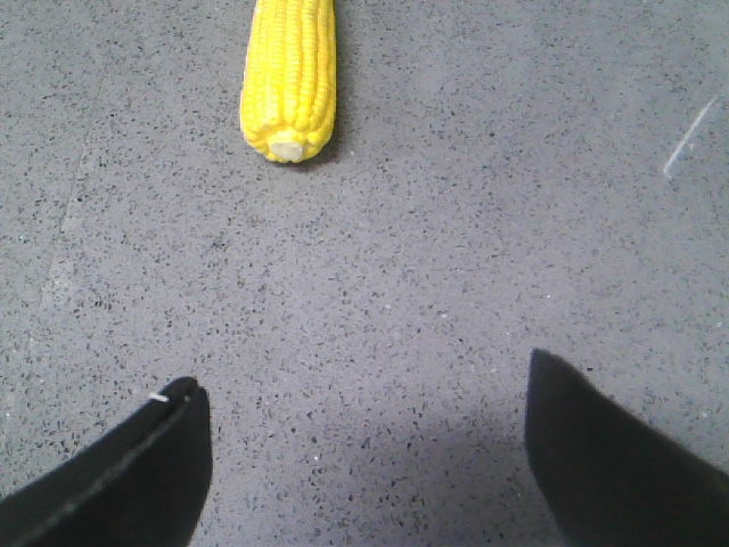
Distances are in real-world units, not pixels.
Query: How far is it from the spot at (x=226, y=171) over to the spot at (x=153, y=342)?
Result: approx. 10.5 cm
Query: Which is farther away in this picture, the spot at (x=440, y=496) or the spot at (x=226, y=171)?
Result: the spot at (x=226, y=171)
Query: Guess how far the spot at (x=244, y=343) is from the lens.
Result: approx. 27.0 cm
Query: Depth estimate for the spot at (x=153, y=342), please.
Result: approx. 27.1 cm
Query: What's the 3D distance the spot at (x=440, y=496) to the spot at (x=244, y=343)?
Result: approx. 11.2 cm
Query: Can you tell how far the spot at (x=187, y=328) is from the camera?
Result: approx. 27.4 cm
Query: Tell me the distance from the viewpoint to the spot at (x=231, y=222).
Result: approx. 30.3 cm
